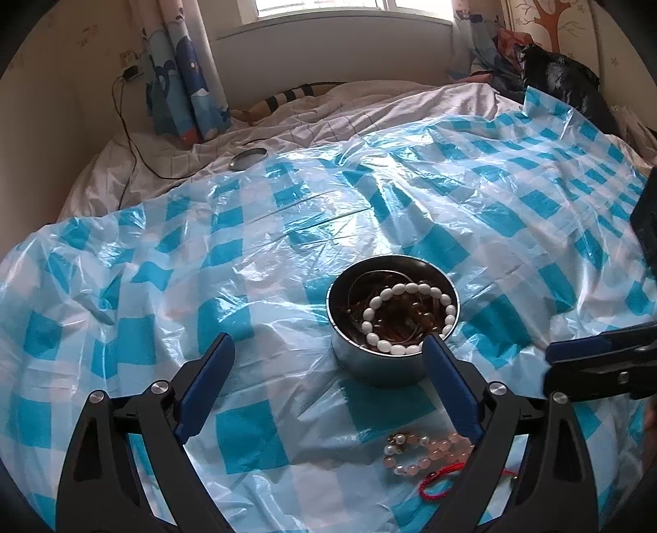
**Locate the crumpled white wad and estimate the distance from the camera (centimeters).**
I don't see a crumpled white wad.

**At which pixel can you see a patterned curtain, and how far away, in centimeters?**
(184, 82), 51.7 centimeters

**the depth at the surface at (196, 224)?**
38.1 centimeters

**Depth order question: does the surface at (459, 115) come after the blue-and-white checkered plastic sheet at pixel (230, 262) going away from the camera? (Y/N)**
Y

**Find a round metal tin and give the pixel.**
(371, 369)

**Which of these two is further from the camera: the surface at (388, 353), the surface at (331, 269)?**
the surface at (331, 269)

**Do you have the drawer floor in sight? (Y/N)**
N

